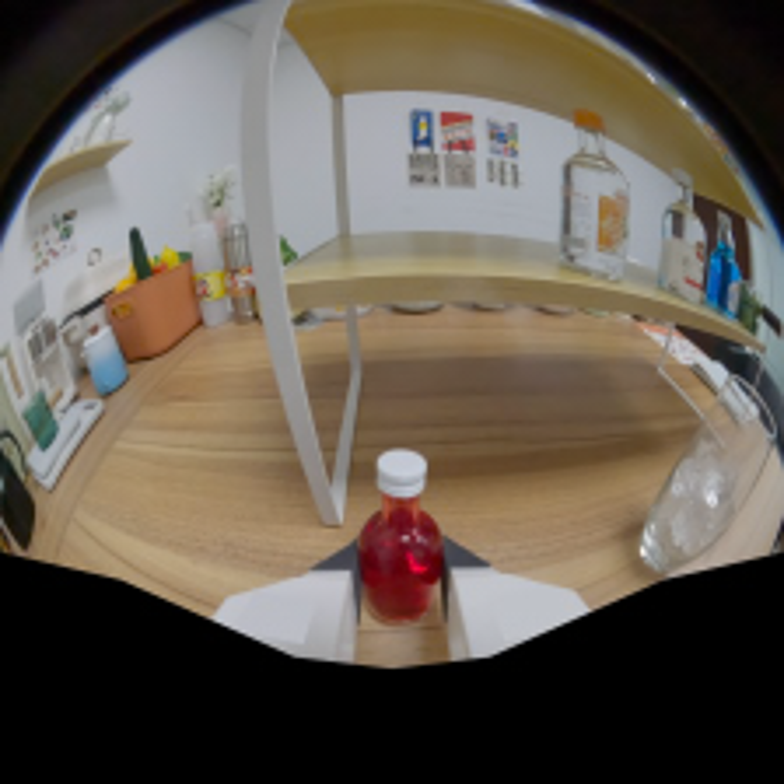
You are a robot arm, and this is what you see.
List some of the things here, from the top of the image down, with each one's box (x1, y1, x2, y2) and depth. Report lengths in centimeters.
clear glass liquor bottle: [560, 108, 630, 280]; 9.2 cm
white bottle: [189, 220, 231, 326]; 45.9 cm
orange storage basket: [105, 262, 203, 360]; 40.2 cm

